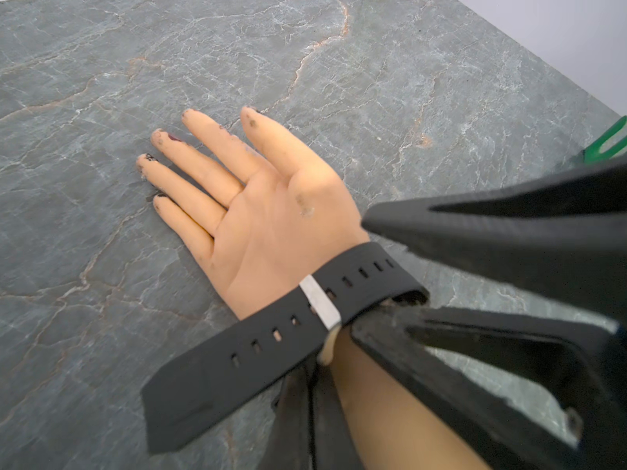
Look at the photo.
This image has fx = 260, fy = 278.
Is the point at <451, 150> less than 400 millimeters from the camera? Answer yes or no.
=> Yes
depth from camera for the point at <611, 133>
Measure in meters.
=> Around 0.280 meters
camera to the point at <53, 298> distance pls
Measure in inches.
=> Around 5.1 inches
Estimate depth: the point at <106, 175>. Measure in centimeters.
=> Around 16.3 centimeters
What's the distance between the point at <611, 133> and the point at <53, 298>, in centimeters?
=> Around 47.7 centimeters
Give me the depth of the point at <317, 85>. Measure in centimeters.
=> Around 25.0 centimeters
